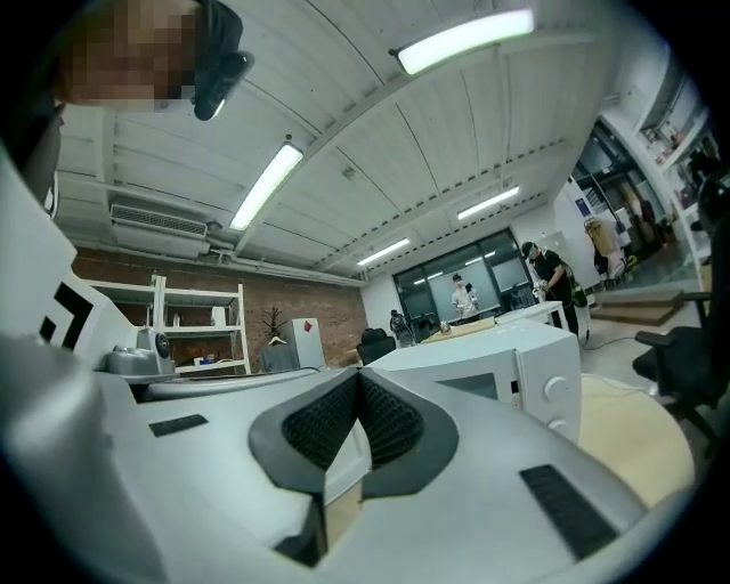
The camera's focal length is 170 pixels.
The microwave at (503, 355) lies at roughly 0.22 metres from the camera.
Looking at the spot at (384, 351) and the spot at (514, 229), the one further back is the spot at (514, 229).
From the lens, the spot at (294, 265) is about 3.85 metres away.
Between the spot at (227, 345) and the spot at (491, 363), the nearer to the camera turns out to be the spot at (491, 363).
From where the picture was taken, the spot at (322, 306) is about 4.02 metres away.
